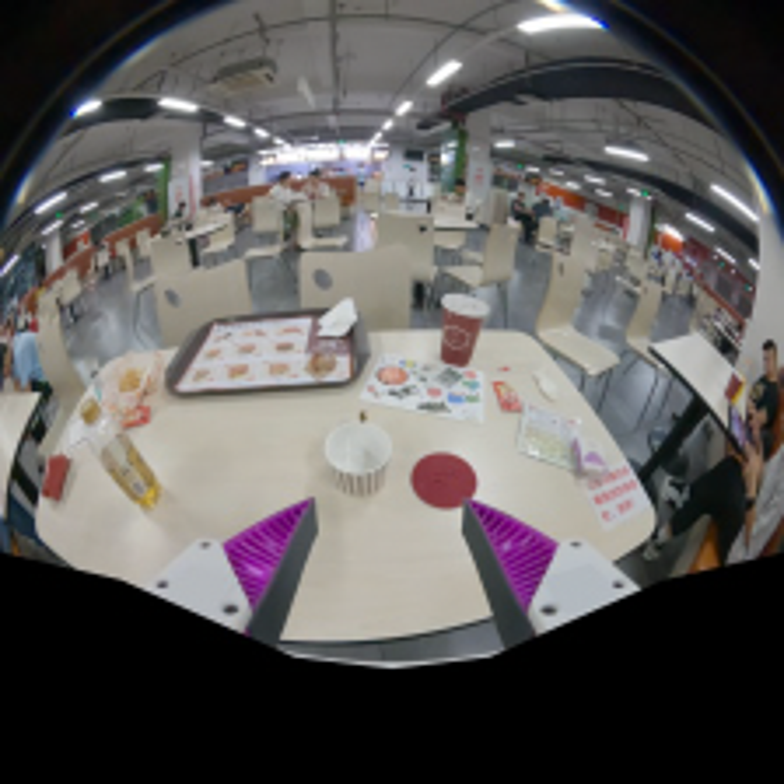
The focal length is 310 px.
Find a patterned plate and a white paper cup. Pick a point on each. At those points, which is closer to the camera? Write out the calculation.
Patterned plate: at (428, 386), depth ~ 54.9 cm
White paper cup: at (355, 453), depth ~ 40.8 cm
Compare the depths: 40.8 < 54.9
Answer: white paper cup
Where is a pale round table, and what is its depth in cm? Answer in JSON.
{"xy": [211, 474], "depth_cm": 37.0}
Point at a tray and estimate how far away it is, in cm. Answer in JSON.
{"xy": [260, 355], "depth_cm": 58.3}
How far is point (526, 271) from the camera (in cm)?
403.9
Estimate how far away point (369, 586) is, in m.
0.280
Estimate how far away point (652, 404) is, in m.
1.769
